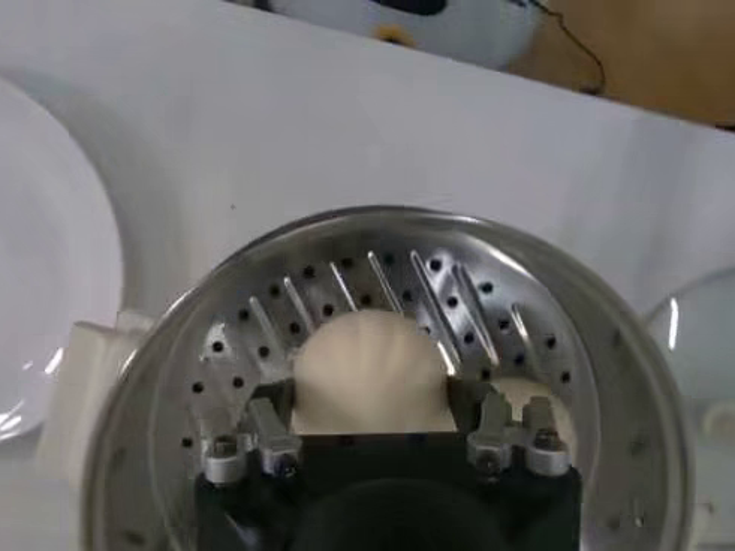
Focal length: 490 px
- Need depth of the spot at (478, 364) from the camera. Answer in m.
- 0.308 m.
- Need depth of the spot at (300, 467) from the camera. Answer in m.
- 0.148 m.
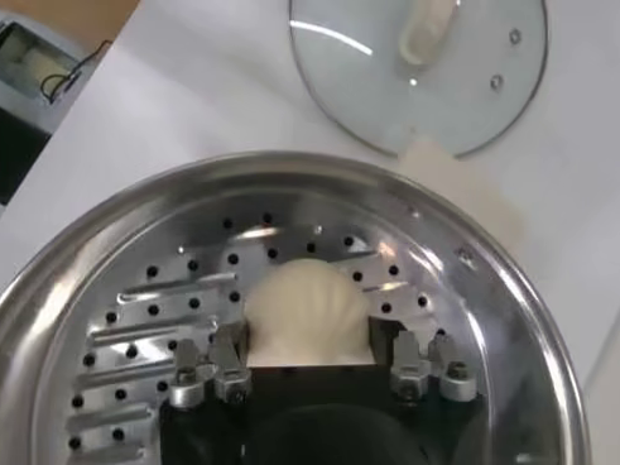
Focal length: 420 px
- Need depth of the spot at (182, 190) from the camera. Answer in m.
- 0.235 m.
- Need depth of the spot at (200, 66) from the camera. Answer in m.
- 0.406 m.
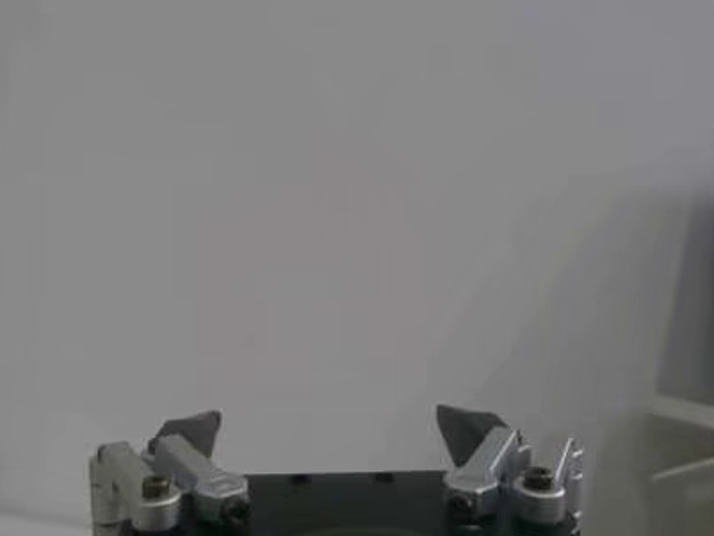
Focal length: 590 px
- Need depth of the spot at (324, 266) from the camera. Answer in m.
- 0.550 m.
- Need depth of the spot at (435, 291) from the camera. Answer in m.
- 0.577 m.
